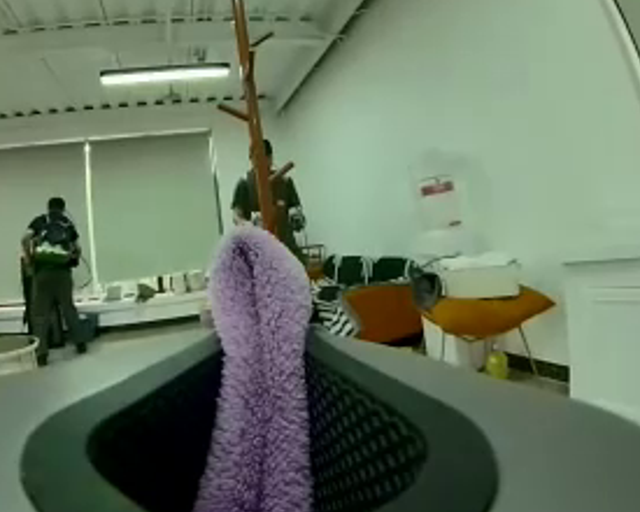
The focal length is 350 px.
- Depth of the spot at x=273, y=24 from the viewer?
- The spot at x=273, y=24 sits 2.55 m from the camera.
- Depth of the spot at x=343, y=259 from the viewer?
- The spot at x=343, y=259 sits 3.59 m from the camera.
- Depth of the spot at x=550, y=73 from the viewer?
- The spot at x=550, y=73 sits 1.36 m from the camera.
- Depth of the spot at x=189, y=17 from the viewer?
- The spot at x=189, y=17 sits 2.25 m from the camera.
